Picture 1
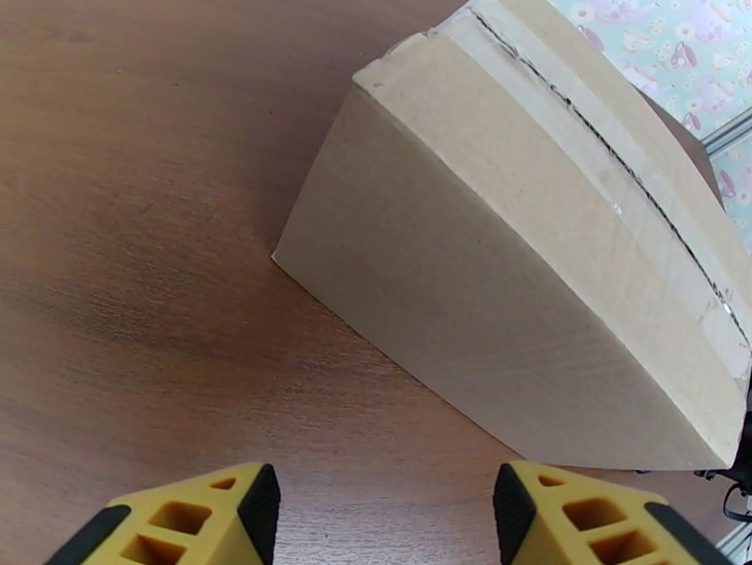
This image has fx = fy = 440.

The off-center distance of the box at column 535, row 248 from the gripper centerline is 1.6 inches to the right.
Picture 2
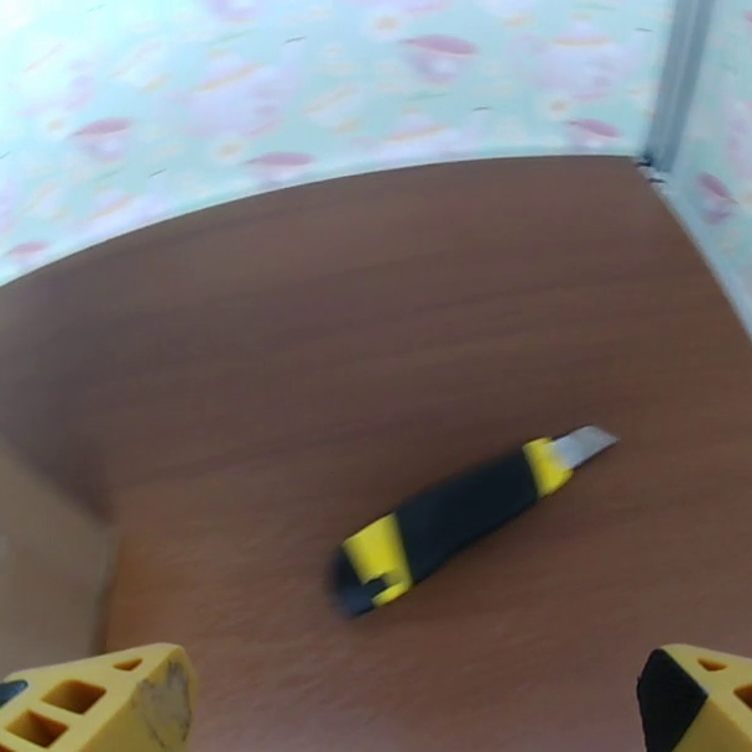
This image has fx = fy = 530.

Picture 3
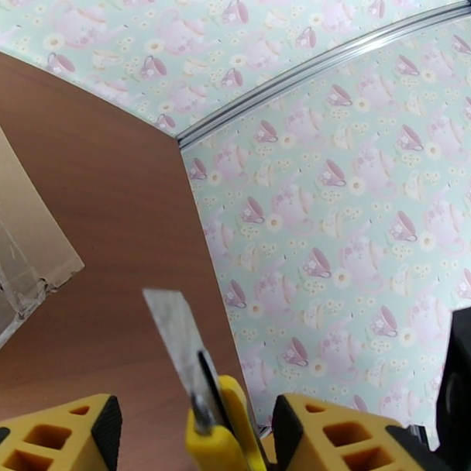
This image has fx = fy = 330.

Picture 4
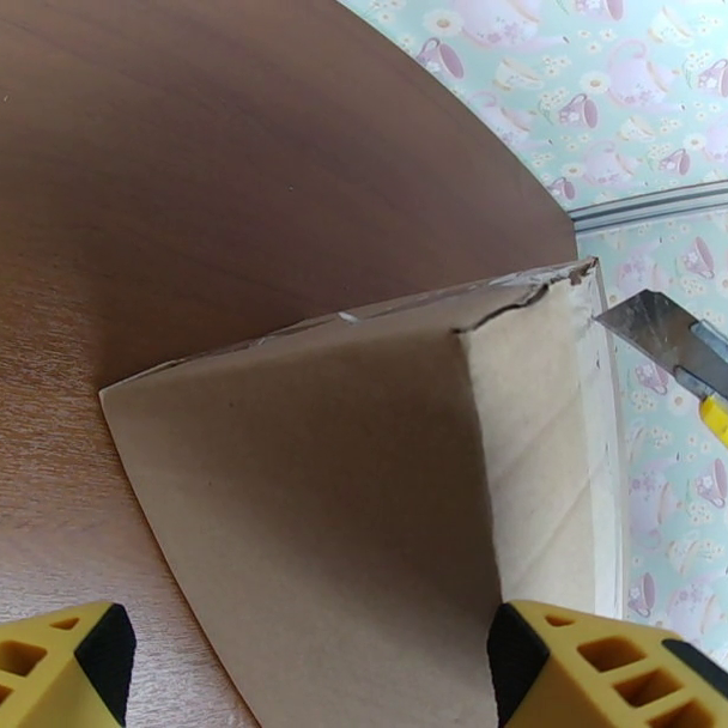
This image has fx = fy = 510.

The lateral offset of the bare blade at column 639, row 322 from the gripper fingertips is 3.3 inches to the right.
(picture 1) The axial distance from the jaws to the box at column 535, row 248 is 2.0 inches.
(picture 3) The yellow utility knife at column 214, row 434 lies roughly 0.7 inches from the fingertips.
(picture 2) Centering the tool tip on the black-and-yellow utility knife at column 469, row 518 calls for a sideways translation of 0.8 inches to the right.
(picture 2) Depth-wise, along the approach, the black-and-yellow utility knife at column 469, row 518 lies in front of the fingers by 6.0 inches.
